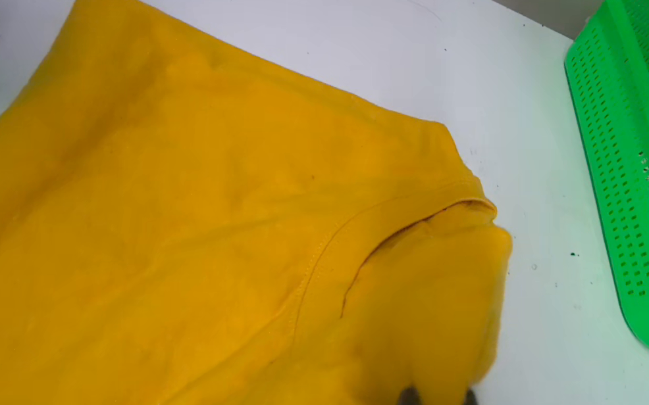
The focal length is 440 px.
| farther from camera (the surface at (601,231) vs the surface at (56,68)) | The surface at (601,231). |
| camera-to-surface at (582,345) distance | 302 mm. |
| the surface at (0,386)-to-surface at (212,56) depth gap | 82 mm. |
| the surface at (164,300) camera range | 212 mm. |
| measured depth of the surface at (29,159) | 217 mm. |
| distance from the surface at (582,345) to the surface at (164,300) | 276 mm. |
